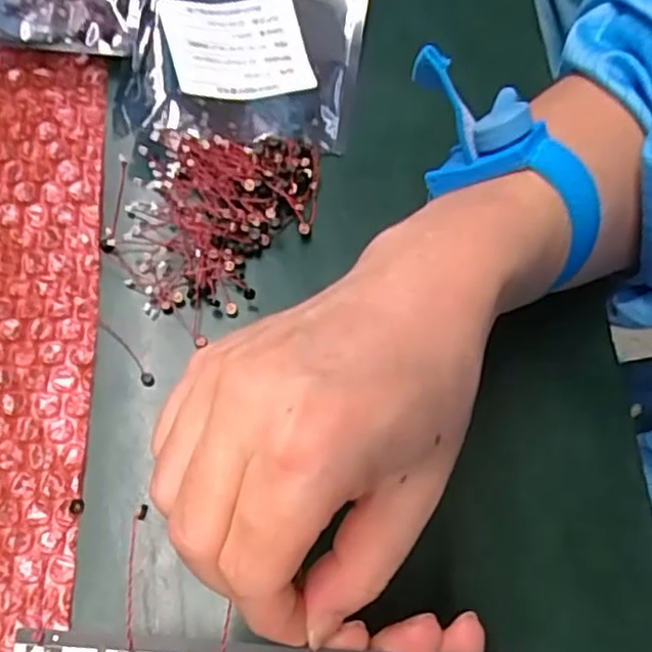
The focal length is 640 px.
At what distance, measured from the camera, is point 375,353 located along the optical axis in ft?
0.446

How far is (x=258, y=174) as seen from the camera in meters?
0.272

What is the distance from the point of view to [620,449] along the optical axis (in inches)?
9.31

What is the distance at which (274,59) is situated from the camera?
0.305 m

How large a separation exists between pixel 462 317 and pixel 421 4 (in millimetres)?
225

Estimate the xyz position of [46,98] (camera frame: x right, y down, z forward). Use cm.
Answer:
(-12.3, -9.4, 29.7)

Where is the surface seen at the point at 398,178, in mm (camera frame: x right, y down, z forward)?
(29, -57, 292)

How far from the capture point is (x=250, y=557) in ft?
0.401

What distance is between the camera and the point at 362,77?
1.013 feet

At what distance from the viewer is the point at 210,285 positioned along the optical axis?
0.258 metres

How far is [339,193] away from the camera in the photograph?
11.24 inches

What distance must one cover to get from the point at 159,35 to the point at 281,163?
0.074 m

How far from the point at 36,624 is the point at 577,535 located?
0.191 meters

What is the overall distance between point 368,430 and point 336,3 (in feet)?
0.790

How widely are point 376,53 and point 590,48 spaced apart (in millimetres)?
102

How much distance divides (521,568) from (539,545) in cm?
1.1

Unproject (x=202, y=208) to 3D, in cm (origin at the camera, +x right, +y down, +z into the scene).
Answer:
(-5.1, -4.4, 27.0)

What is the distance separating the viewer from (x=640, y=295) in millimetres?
251
